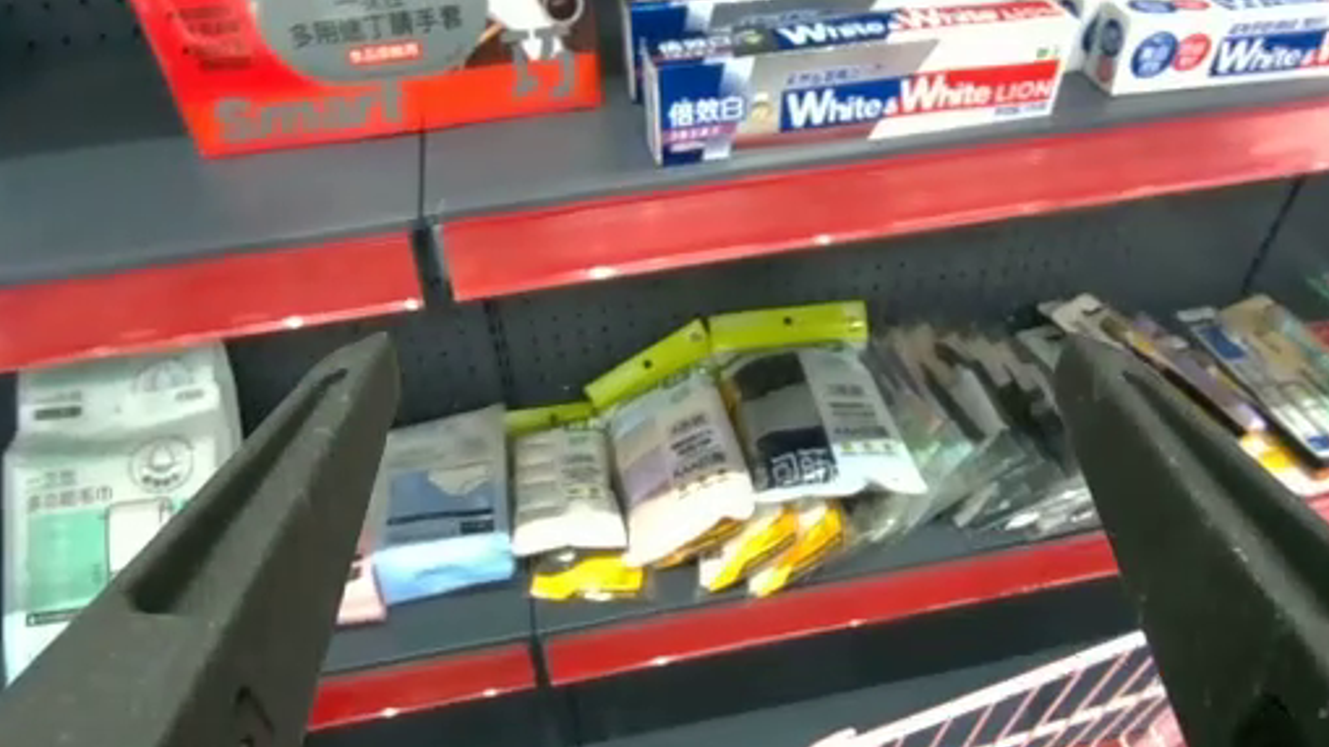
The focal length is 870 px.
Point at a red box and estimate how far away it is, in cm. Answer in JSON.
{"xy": [335, 30], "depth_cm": 47.2}
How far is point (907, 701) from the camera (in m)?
1.06
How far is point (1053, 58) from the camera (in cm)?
46.0
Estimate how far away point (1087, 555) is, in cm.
75.1
